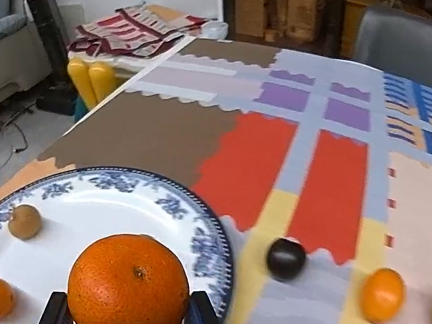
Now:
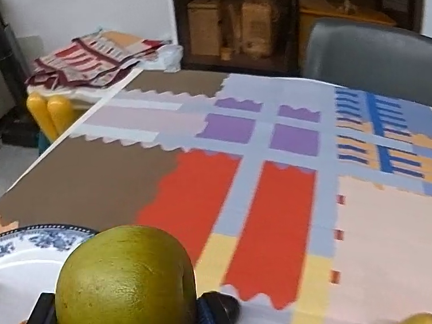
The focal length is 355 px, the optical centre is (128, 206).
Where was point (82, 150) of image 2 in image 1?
[139, 104]
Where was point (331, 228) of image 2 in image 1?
[384, 197]
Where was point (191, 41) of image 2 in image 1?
[236, 19]
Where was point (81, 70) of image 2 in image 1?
[124, 40]
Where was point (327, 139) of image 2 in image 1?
[377, 117]
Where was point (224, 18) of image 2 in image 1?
[269, 1]
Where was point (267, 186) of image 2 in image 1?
[323, 152]
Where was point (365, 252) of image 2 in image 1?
[414, 222]
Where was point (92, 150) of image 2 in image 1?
[149, 105]
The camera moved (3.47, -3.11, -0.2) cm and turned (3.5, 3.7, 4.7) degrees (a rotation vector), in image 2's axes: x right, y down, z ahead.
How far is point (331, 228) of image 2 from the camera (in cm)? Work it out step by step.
Same point in image 1: (384, 197)
Lens distortion: too large to triangulate
Depth by eye ≈ 28.4 cm
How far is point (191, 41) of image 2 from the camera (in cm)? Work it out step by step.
Same point in image 1: (236, 19)
Lens distortion: too large to triangulate
Depth by eye ≈ 122.3 cm
